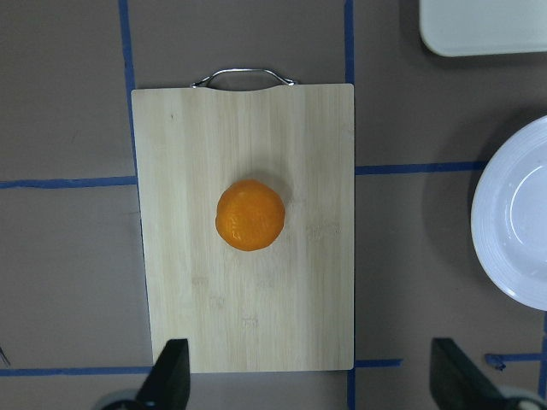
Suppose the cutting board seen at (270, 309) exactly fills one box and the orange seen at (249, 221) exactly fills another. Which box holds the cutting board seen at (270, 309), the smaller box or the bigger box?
the bigger box

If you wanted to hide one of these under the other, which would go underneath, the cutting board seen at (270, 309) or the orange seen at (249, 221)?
the orange

